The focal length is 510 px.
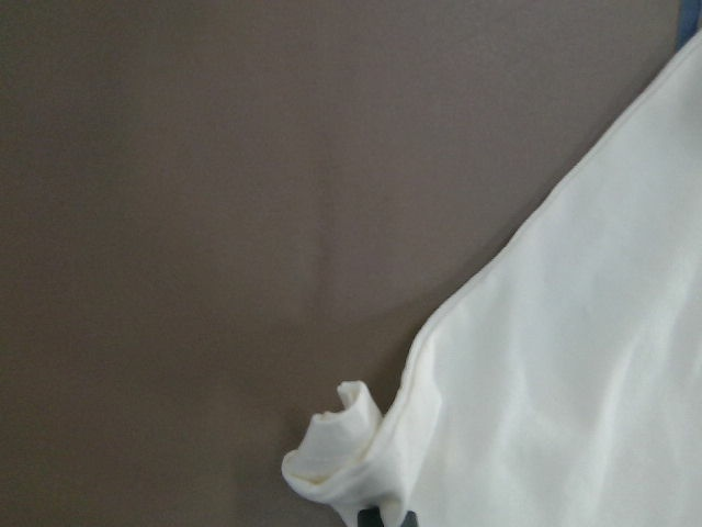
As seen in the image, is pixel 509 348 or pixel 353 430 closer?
pixel 353 430

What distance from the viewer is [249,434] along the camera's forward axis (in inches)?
6.62

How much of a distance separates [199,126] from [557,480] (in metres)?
0.172

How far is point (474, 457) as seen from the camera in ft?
0.568

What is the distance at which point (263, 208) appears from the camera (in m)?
0.172

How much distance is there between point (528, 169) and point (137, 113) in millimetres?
137

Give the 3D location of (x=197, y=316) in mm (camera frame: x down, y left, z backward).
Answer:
(16, 50, -167)

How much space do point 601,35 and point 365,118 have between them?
0.098 meters

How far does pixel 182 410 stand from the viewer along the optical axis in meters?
0.165

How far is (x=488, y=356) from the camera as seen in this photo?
0.179 metres

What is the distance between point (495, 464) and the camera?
17.4 centimetres

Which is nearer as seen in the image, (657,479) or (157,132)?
(157,132)

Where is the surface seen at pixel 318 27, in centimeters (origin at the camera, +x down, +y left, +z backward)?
(-8.2, 1.1, -17.6)

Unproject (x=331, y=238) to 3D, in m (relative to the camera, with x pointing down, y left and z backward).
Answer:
(-0.010, 0.007, -0.175)

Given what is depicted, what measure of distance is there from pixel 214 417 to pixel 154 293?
0.045 m

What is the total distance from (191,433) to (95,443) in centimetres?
2.9

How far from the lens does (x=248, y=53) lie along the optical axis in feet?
0.565

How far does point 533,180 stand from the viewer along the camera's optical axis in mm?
186

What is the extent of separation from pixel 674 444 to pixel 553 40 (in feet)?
0.518

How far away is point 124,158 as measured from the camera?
0.166 m
